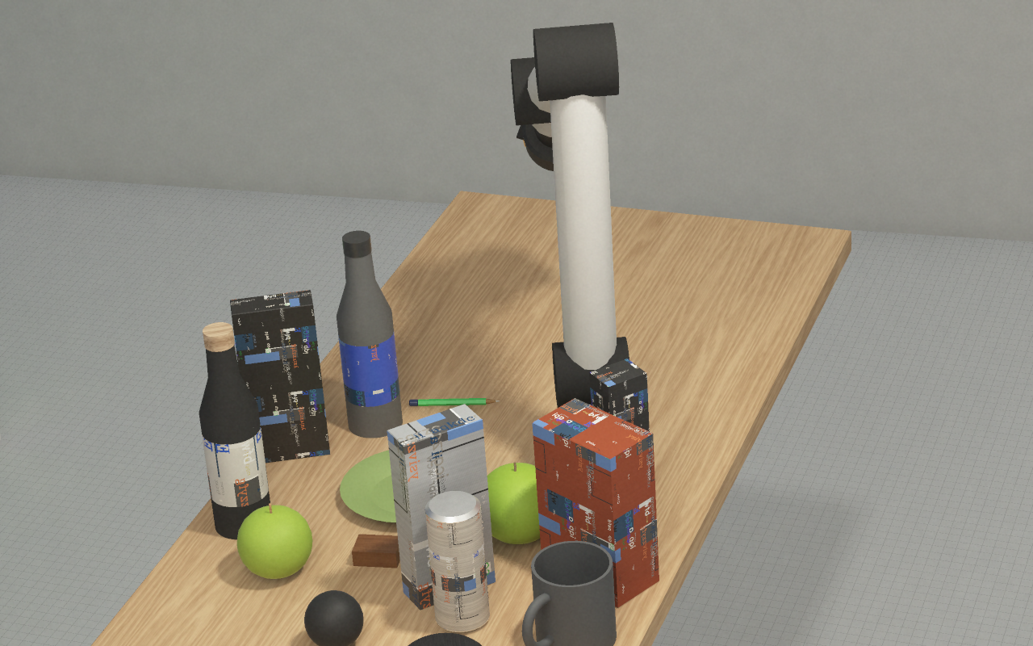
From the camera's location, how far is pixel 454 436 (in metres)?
2.450

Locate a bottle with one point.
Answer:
[231,436]

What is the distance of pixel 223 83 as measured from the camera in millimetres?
5325

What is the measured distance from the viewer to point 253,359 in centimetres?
271.1

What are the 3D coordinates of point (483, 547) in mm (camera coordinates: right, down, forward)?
(-32, 213, 2450)

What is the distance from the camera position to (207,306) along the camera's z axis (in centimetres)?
499.6

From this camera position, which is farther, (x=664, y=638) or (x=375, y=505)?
(x=664, y=638)

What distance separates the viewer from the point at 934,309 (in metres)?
4.806

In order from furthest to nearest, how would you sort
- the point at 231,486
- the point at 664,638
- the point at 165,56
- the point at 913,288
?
1. the point at 165,56
2. the point at 913,288
3. the point at 664,638
4. the point at 231,486

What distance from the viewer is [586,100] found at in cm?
243.9

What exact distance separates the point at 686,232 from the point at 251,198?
7.722 feet

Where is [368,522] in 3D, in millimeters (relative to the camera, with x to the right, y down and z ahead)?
(-153, 206, 2660)

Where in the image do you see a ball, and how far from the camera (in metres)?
(333, 618), 2.435 metres

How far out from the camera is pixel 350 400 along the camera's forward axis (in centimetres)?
279.3

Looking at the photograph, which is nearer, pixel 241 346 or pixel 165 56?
pixel 241 346

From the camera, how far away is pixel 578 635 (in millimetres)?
2413

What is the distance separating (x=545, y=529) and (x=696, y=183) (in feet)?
8.792

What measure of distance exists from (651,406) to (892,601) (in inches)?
51.31

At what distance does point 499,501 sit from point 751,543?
5.453ft
